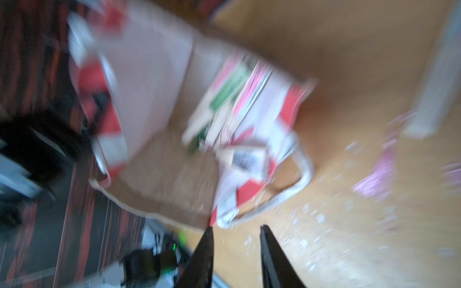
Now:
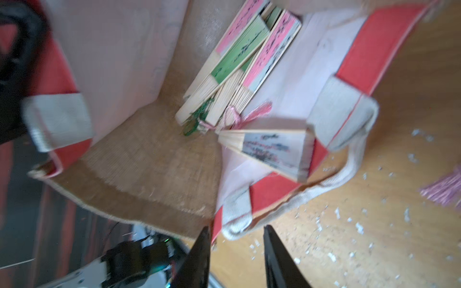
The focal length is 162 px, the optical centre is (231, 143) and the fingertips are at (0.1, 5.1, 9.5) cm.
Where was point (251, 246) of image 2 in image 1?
[245, 243]
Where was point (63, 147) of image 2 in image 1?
[111, 167]
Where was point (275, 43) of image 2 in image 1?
[253, 86]
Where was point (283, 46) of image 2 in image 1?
[258, 89]
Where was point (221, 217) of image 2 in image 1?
[217, 213]
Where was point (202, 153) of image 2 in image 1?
[202, 166]
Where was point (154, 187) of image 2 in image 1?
[166, 192]
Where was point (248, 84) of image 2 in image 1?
[236, 113]
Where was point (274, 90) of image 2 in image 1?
[254, 118]
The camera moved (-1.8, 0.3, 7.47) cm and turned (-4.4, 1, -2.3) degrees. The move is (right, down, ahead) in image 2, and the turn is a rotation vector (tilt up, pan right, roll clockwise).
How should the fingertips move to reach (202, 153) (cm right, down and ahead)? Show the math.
In image 1: (202, 166)
Lens distortion: small
Without the rotation = (202, 166) rotated by (4.4, -1, 2.3) degrees = (199, 152)
Disparity in x = 199 − 202 = -3 px, too small to triangulate
Estimated depth ≈ 27.8 cm
Right of the camera = (x − centre x) × depth / focal length = (202 − 231) × 27.8 / 162 = -5.0 cm
Down from the camera = (y − centre y) × depth / focal length = (153 − 143) × 27.8 / 162 = 1.7 cm
From the fingertips = (right, down, depth) − fingertips = (-5.0, 1.7, 27.8) − (0.1, 5.1, 9.5) = (-5.1, -3.4, 18.3) cm
Between the fingers? no
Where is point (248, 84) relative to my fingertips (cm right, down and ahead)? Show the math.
In image 1: (236, 113)
Lens distortion: small, but non-square pixels can throw off triangulation
Estimated depth ≈ 26.0 cm
Right of the camera ≈ 2.8 cm
Down from the camera ≈ -8.8 cm
From the fingertips = (right, down, depth) − fingertips = (2.8, -8.8, 26.0) − (0.1, 5.1, 9.5) = (2.7, -13.9, 16.5) cm
Between the fingers? no
